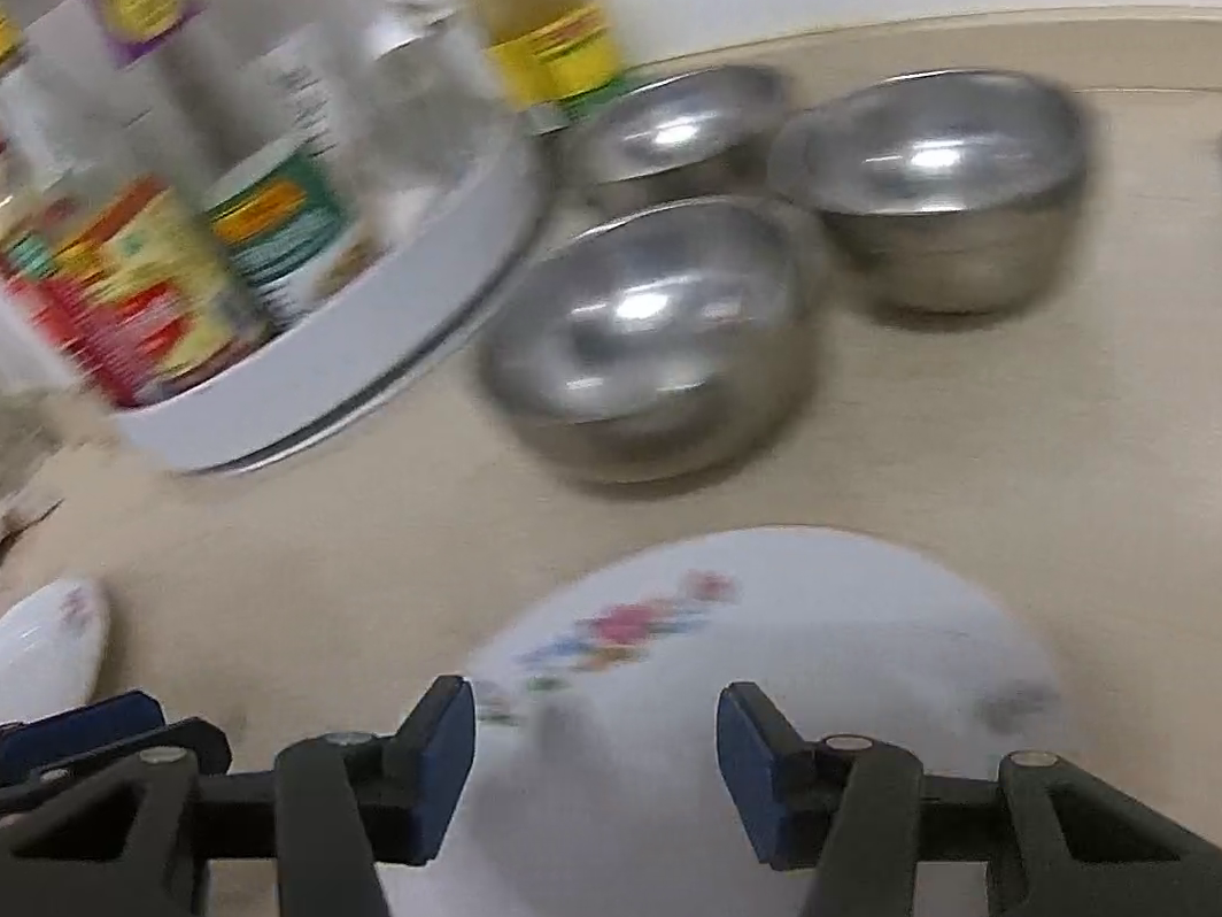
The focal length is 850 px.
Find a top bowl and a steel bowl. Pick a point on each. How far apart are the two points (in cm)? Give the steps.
Top bowl: pixel (656, 124), depth ≈ 38.7 cm
Steel bowl: pixel (643, 353), depth ≈ 28.6 cm
Gap in the image plane ≈ 13.4 cm
Depth gap = 38.7 − 28.6 = 10.1 cm
Distance = √(gap in the image plane² + depth gap²) = √(13.4² + 10.1²) = 16.8 cm
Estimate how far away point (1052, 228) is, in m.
0.22
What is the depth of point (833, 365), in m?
0.28
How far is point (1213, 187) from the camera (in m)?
0.25
